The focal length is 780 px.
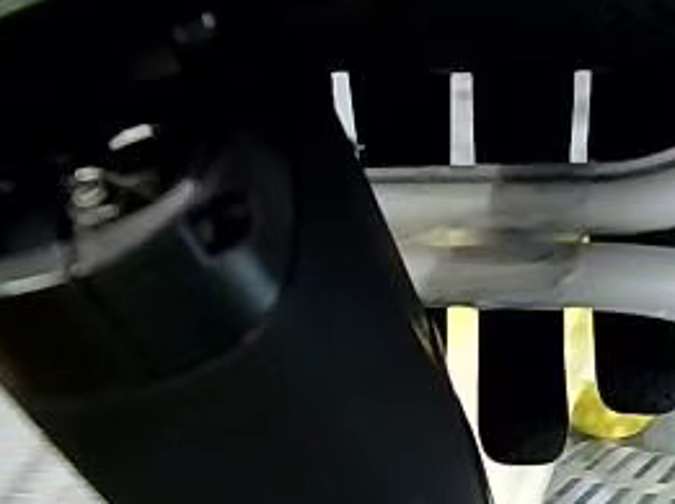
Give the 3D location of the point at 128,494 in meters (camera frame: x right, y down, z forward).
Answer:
(-0.018, 0.022, 0.072)

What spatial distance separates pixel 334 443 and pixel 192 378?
17mm

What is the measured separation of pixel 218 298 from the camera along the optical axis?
0.06m

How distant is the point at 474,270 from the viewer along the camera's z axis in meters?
0.10

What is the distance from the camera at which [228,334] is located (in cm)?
6.2

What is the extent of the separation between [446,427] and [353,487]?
1.3 cm

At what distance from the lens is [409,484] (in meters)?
0.08

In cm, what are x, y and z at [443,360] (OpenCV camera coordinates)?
(1.2, 1.2, 8.6)

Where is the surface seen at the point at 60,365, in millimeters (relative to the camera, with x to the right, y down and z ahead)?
(-20, 9, 62)

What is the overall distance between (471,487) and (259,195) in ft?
0.16

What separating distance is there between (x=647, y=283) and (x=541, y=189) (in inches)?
0.72

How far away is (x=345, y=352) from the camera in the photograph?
2.77 inches

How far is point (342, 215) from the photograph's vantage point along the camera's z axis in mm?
69

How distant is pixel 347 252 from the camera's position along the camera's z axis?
2.72 inches

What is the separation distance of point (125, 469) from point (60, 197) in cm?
2.4

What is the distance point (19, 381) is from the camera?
6.5 cm

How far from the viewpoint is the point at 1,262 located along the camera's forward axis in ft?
0.20
